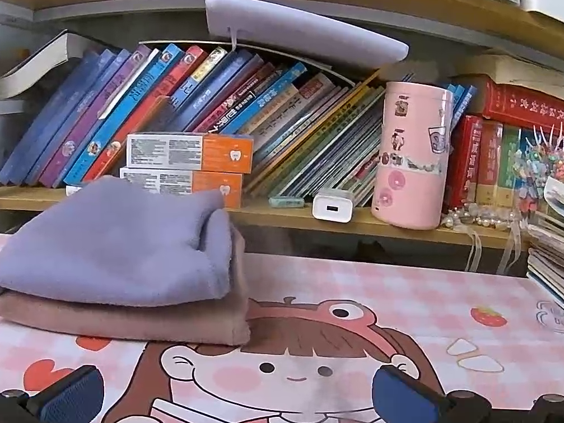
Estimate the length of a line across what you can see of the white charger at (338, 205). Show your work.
True size ≈ 4.6 cm
Opposite edges: (312, 202), (353, 207)
Apparent size = √((353 − 312)² + (207 − 202)²) = 41 px
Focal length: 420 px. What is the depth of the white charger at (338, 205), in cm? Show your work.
Distance from the camera = focal length × true size ÷ apparent size = 420 × 4.6 ÷ 41 = 47.1 cm
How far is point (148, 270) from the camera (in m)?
0.268
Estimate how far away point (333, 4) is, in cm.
46.8
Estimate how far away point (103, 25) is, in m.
0.546
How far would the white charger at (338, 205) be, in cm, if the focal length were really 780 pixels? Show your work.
Distance from the camera = focal length × true size ÷ apparent size = 780 × 4.6 ÷ 41 = 87.5 cm
